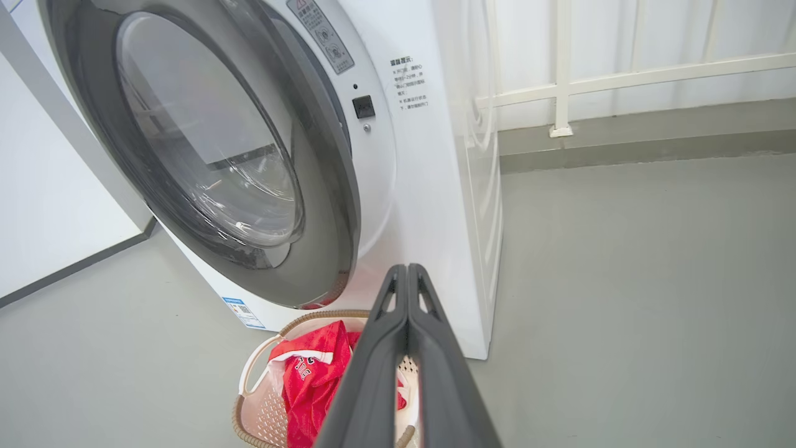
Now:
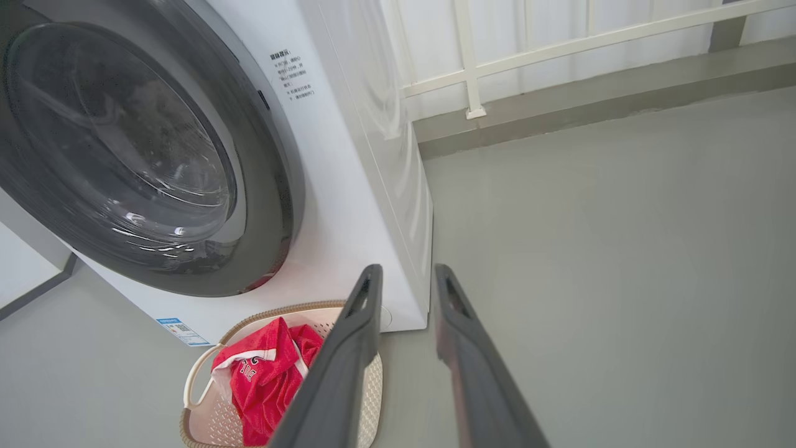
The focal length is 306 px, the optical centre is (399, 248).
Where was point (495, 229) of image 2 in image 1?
[572, 261]
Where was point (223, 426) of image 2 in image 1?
[270, 418]
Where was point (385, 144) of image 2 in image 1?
[479, 159]
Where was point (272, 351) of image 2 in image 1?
[329, 354]
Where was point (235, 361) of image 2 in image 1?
[292, 356]
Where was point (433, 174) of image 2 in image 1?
[506, 191]
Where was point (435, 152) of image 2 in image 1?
[510, 167]
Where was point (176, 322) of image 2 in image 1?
[240, 303]
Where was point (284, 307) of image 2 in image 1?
[345, 310]
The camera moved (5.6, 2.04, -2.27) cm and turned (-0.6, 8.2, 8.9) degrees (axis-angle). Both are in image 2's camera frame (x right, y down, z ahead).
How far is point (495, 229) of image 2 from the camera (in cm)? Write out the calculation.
Match in image 1: (572, 261)
Lens distortion: small
With the camera's turn undone = (572, 261) rotated by (0.6, -8.2, -8.9) degrees = (518, 235)
Parallax in x = 518 − 495 = 23 px
Pixels from centre = 518 − 399 = 119 px
Depth = (focal length × move right − pixels from centre × move ahead) / parallax = (306 × 5.6 − 119 × (-2.27)) / 23 = (1713.6 − (-270.13)) / 23 = 1983.73 / 23 = 86.2 cm
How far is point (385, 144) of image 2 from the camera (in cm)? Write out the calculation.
Match in image 1: (479, 159)
Lens distortion: small
With the camera's turn undone = (479, 159) rotated by (0.6, -8.2, -8.9) degrees = (419, 150)
Parallax in x = 419 − 385 = 34 px
Pixels from centre = 419 − 399 = 20 px
Depth = (focal length × move right − pixels from centre × move ahead) / parallax = (306 × 5.6 − 20 × (-2.27)) / 34 = (1713.6 − (-45.4)) / 34 = 1759 / 34 = 51.7 cm
